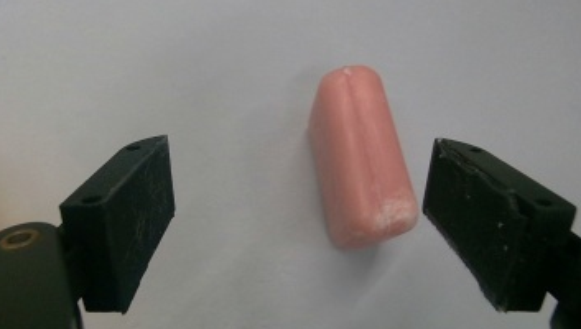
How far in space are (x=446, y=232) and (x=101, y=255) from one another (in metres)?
0.085

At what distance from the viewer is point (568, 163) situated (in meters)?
0.214

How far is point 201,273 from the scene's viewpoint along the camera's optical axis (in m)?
0.179

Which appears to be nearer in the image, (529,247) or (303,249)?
(529,247)

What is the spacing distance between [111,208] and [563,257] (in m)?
0.091

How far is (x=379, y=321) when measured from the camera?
177mm

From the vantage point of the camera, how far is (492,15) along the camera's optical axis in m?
0.246

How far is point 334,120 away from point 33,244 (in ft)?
0.388

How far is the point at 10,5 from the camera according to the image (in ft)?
0.738

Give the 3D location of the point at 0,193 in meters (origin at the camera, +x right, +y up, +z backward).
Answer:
(-0.156, -0.015, -0.185)

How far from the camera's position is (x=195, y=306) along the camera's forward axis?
0.173 m

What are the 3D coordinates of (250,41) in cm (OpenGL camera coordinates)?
(-2.5, 7.8, -22.8)

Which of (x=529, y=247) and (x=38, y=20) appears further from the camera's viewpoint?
(x=38, y=20)

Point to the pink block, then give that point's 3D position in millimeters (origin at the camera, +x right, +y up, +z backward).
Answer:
(357,168), at (27, -2, -147)

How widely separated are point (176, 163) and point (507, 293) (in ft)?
0.542

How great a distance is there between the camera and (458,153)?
0.316ft

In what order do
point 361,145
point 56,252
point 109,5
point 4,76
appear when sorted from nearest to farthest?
point 56,252
point 361,145
point 4,76
point 109,5

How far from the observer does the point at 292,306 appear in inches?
6.94
